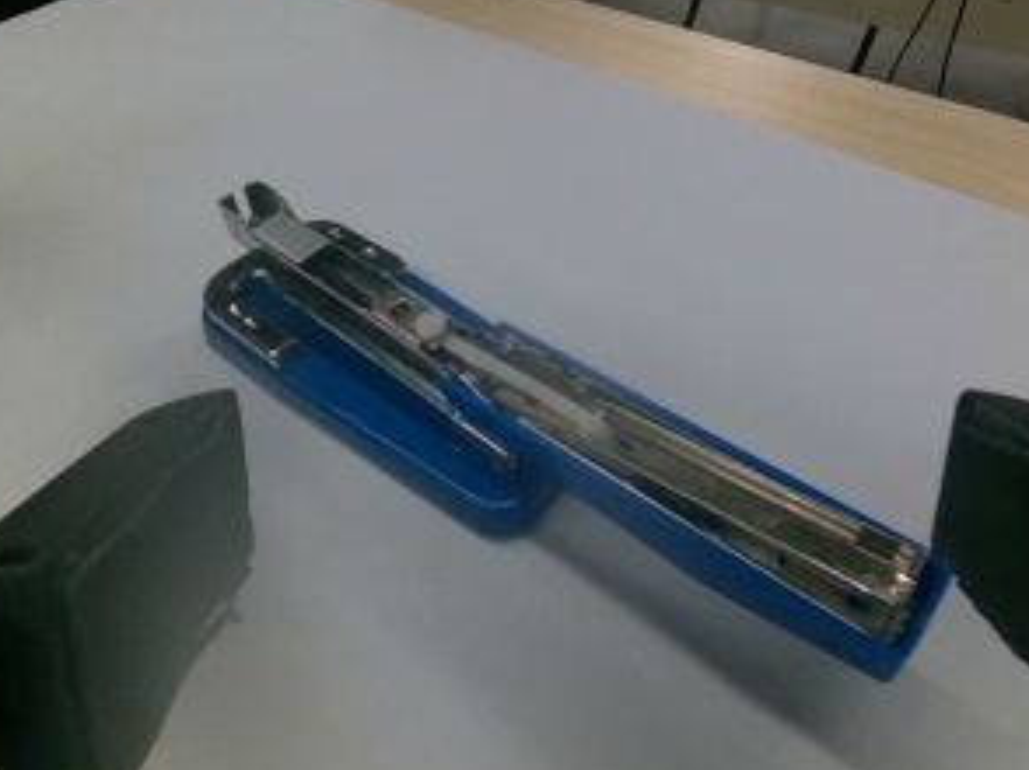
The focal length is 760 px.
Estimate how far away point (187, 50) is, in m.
0.395
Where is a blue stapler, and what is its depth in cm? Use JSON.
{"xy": [477, 414], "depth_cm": 18.2}
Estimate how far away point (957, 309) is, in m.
0.231
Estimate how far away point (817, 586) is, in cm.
13.7
